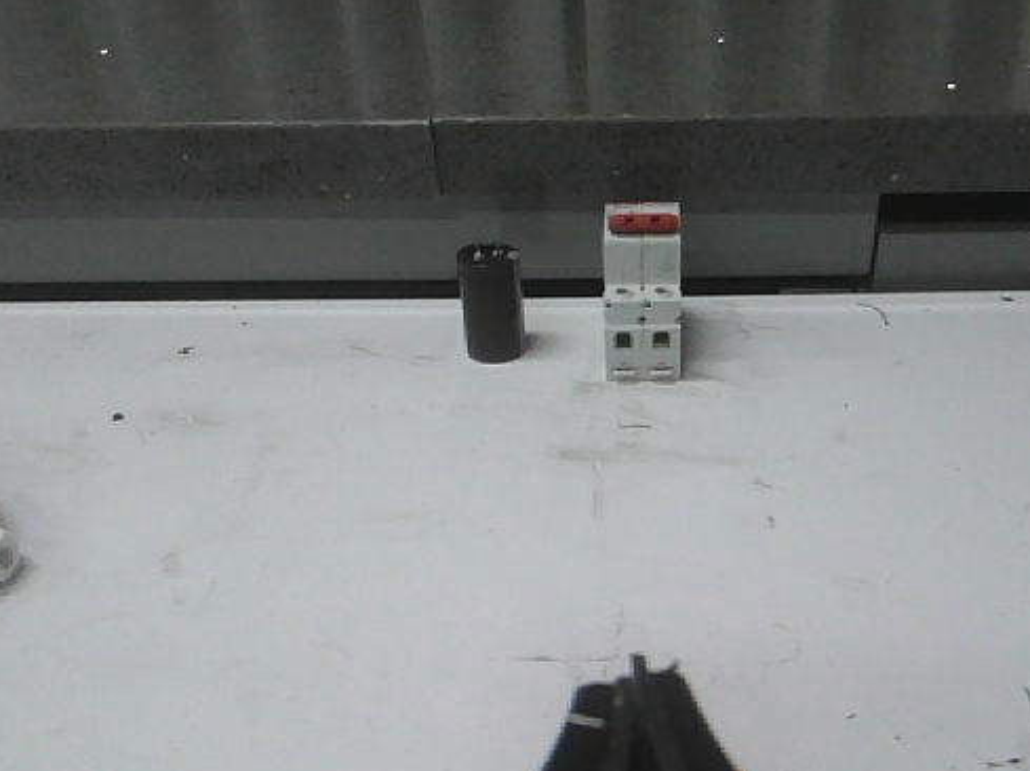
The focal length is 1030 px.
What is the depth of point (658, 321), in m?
0.469
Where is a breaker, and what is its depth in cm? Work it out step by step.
Location: (639, 241)
Endpoints: (605, 291), (679, 291)
Size in the image = 679 - 605 = 74 px
Actual size ≈ 3.3 cm
Depth = focal length × actual size / size in the image = 1030 × 3.3 / 74 = 45.9 cm
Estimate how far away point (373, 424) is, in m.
0.464
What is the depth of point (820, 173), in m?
0.516
